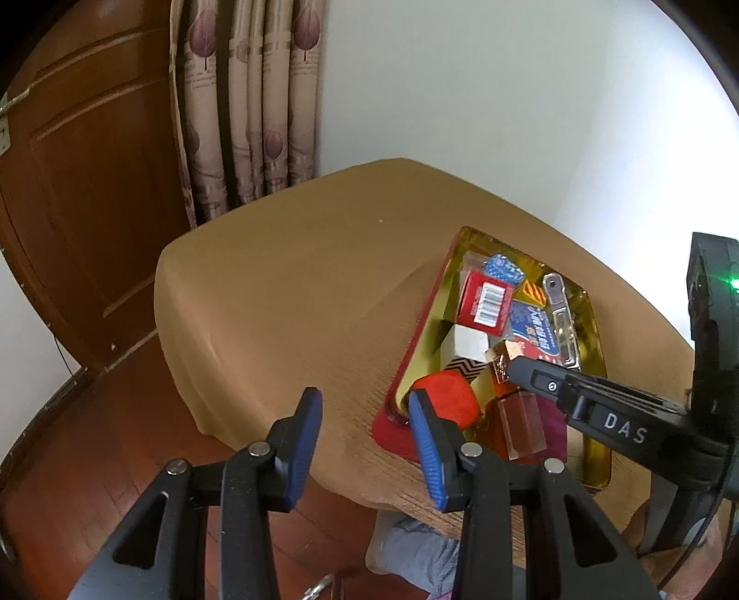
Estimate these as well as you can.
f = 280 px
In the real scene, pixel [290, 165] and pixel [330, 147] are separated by 14.1cm, point to point.
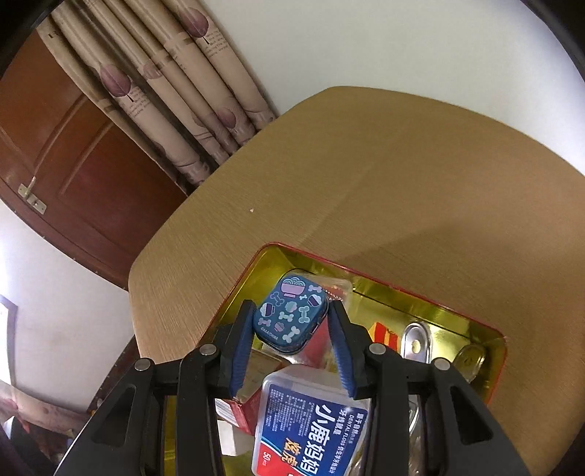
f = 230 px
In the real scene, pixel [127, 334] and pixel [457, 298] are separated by 165.5cm, point to point.
